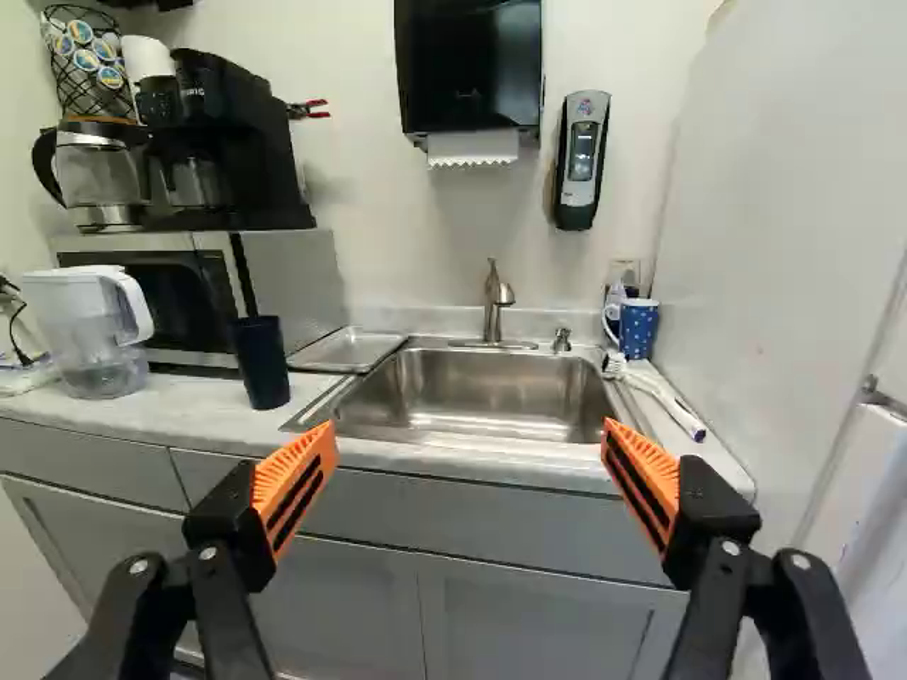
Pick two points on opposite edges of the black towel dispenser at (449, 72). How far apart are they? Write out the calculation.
Physical size ≈ 28.8 cm
Endpoints: (398, 72), (542, 72)
Size in pixels = 542 − 398 = 144 px
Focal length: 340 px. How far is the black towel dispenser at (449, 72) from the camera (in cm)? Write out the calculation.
Distance = focal length × physical size ÷ size in pixels = 340 × 28.8 ÷ 144 = 68.0 cm
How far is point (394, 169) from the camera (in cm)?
95.4
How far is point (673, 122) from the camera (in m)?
0.79
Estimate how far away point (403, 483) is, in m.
0.53
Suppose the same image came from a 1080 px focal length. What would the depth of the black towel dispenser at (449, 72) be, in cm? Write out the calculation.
Distance = focal length × physical size ÷ size in pixels = 1080 × 28.8 ÷ 144 = 216.0 cm
